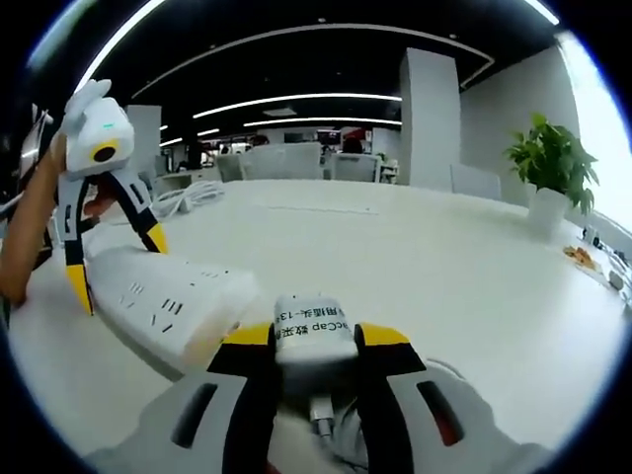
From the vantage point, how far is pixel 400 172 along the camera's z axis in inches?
113.33

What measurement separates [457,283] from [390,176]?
2210 mm

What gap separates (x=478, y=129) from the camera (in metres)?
2.191

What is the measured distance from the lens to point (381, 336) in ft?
0.280

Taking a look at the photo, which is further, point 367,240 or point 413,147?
point 413,147

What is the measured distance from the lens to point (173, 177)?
2.734 metres

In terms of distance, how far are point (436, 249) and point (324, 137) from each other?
504.5 centimetres

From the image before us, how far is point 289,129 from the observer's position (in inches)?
184.30

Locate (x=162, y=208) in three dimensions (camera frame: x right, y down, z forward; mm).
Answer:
(-361, -65, 394)

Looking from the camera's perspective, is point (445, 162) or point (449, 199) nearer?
point (449, 199)

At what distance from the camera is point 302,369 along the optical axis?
0.071m

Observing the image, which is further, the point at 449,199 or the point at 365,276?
the point at 449,199

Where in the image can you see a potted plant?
(549, 173)

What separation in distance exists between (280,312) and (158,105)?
5.535 meters

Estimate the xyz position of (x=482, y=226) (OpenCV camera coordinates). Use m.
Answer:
(0.357, -0.021, 0.341)

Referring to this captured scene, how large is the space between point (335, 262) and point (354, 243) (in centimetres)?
5.6

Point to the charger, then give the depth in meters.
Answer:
(313, 331), 0.086 meters

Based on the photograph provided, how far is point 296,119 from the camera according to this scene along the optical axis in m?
4.546

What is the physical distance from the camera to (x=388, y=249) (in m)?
0.244
